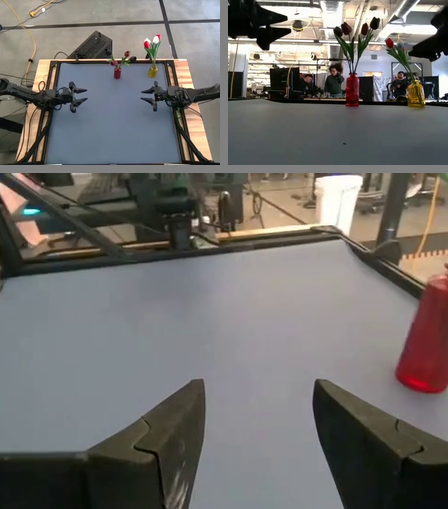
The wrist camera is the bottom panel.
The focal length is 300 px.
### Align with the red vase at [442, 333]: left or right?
right

